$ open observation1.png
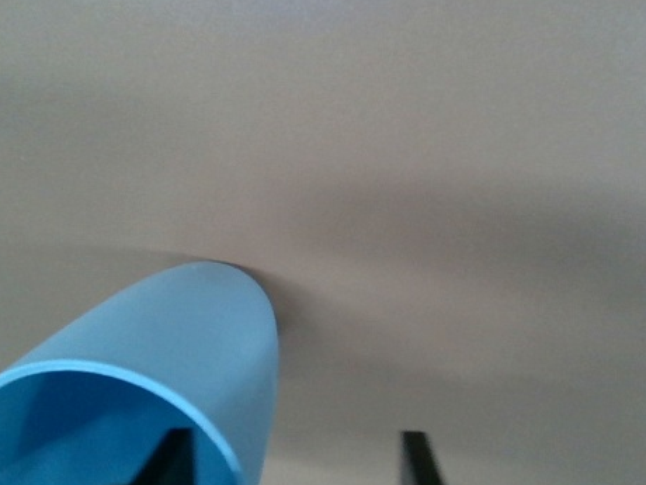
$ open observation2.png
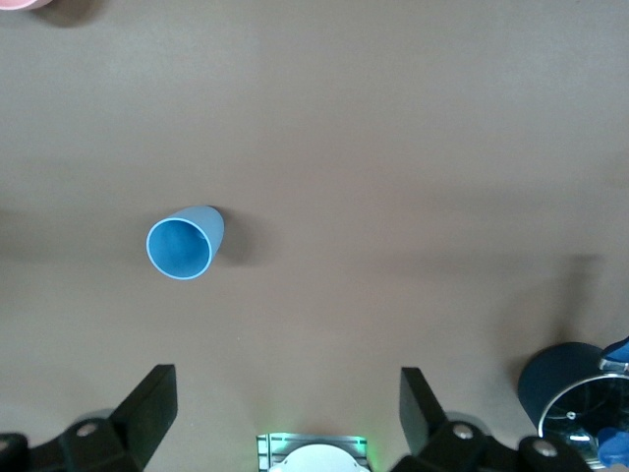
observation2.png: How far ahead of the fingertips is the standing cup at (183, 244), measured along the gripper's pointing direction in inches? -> 13.9
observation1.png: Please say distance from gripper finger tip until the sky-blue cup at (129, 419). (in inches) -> 2.8
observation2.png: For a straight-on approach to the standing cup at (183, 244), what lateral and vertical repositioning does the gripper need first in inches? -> left by 6.5, then up by 0.4
